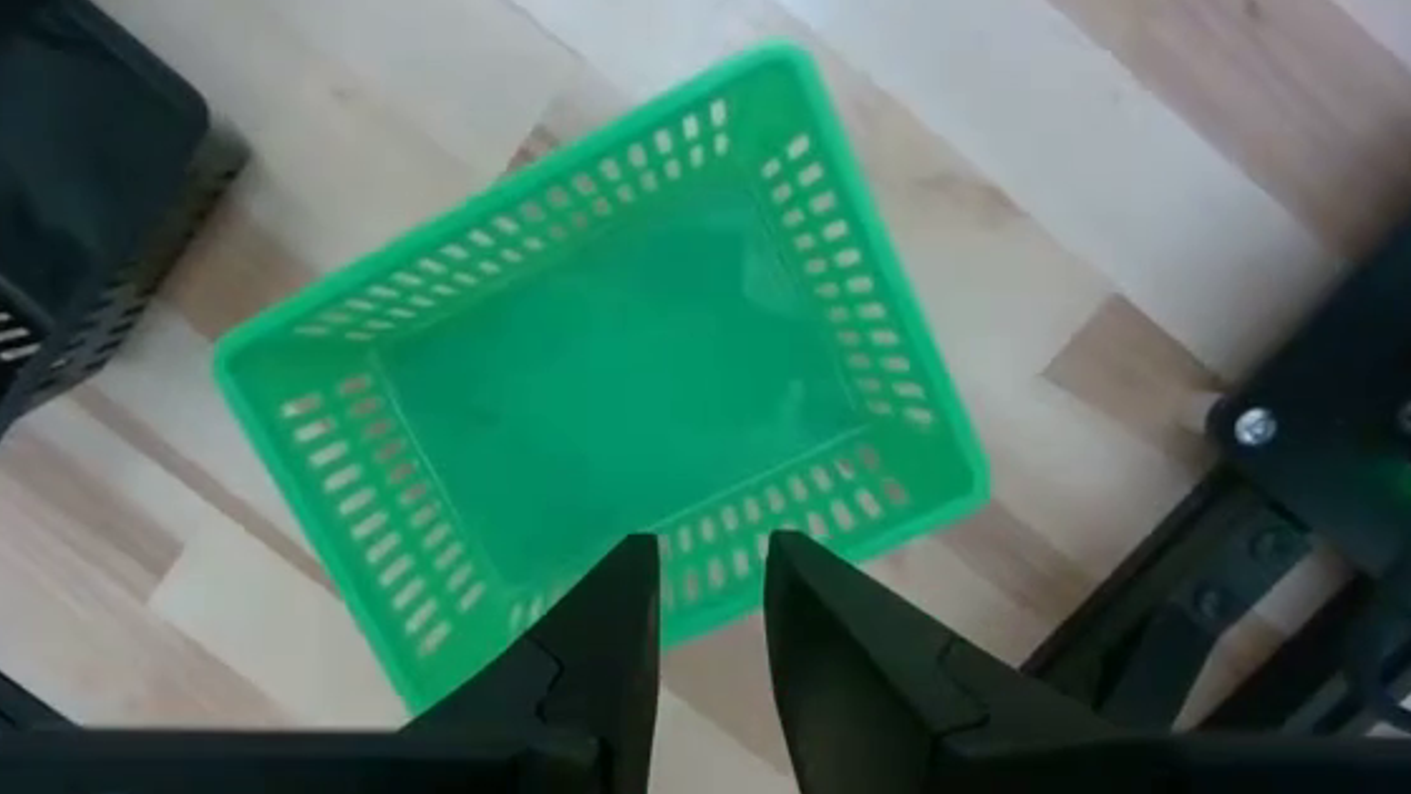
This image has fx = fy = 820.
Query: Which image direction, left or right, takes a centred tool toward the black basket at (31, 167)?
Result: left
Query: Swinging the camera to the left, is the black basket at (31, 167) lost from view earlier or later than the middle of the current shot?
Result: later
